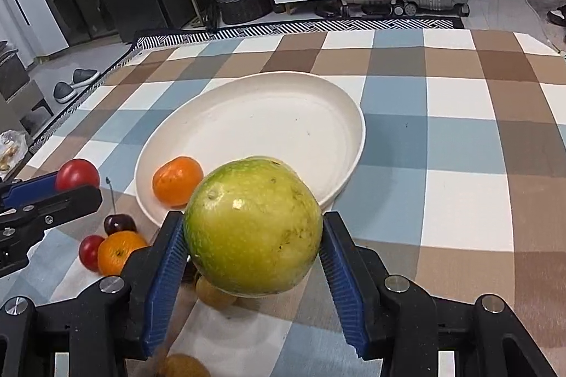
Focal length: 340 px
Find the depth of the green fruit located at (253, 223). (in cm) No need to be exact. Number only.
10
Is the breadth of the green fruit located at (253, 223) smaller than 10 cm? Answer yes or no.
Yes.
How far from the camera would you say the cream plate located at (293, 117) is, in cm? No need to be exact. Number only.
40
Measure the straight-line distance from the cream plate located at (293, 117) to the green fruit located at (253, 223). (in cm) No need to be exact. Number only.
31
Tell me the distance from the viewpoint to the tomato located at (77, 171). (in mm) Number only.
175
